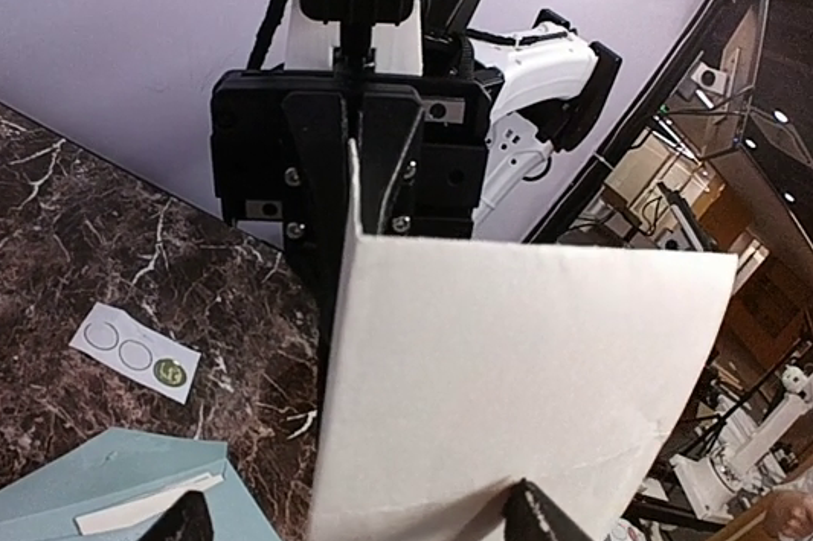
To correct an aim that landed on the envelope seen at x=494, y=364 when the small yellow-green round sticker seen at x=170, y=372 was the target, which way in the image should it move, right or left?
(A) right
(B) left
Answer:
(B) left
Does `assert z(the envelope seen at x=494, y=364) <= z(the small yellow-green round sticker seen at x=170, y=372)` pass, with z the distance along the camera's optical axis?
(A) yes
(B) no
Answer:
(A) yes
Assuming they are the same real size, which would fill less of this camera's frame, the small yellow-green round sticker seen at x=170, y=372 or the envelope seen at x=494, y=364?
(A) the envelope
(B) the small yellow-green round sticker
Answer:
(B) the small yellow-green round sticker
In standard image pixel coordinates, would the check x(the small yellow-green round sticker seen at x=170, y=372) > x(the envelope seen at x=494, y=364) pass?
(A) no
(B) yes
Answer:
(A) no
